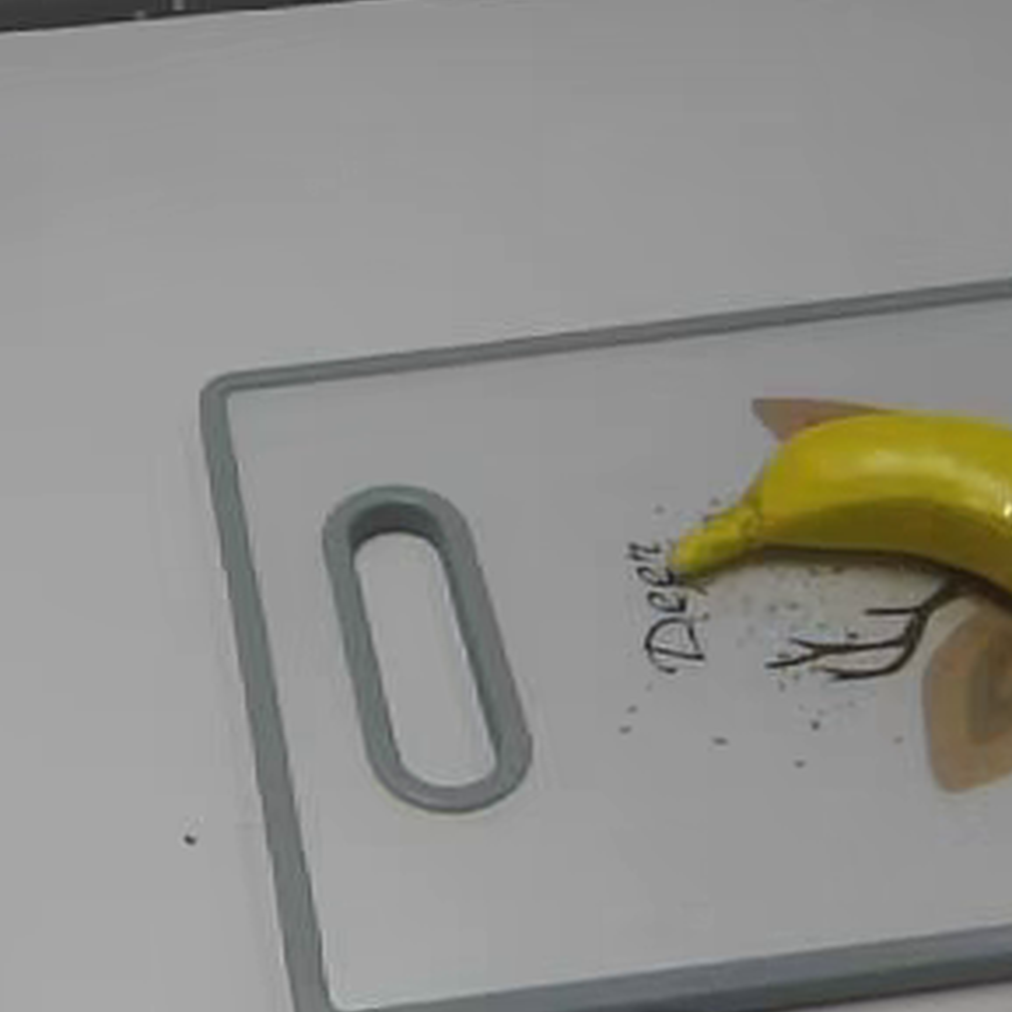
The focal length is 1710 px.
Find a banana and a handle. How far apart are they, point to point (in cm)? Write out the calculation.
Banana: pixel (992, 502), depth ≈ 41.9 cm
Handle: pixel (418, 513), depth ≈ 46.9 cm
Offset in the image plane ≈ 13.5 cm
Depth offset = 46.9 − 41.9 = 5.0 cm
Distance = √(offset in the image plane² + depth offset²) = √(13.5² + 5.0²) = 14.4 cm
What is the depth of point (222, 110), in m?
0.608
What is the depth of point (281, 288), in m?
0.542
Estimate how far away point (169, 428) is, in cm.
50.3
